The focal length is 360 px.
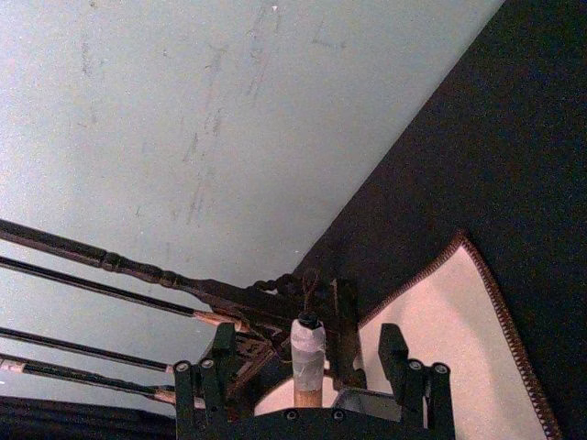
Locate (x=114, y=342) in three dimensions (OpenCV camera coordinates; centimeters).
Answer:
(-35.3, 24.4, 71.5)

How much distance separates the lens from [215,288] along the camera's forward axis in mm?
271

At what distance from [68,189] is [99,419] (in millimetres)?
826

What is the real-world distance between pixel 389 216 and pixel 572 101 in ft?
0.529

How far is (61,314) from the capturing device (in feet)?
2.094

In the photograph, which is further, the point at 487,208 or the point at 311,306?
the point at 311,306

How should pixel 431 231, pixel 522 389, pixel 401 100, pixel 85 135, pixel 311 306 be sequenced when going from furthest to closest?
pixel 85 135 > pixel 401 100 > pixel 311 306 > pixel 431 231 > pixel 522 389

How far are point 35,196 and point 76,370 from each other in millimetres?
210

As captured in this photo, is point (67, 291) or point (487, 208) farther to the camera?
point (67, 291)

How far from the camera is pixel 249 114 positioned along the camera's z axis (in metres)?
0.346

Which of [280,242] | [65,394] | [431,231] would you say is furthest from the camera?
[65,394]

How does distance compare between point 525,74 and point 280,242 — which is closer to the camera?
point 525,74

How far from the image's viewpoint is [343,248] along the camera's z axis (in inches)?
15.40

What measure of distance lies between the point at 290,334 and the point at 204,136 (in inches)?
8.37

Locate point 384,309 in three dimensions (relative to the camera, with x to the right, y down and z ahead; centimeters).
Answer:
(7.3, 7.0, 28.2)

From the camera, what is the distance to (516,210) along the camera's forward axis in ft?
0.656

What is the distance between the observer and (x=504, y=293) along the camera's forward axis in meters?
0.191

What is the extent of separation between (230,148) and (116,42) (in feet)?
0.442

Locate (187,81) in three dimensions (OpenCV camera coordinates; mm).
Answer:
(-94, -126, 324)

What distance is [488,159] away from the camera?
0.232 m

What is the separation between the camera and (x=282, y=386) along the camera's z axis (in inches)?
16.37

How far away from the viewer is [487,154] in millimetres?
233

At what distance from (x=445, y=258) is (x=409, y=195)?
8.2 centimetres
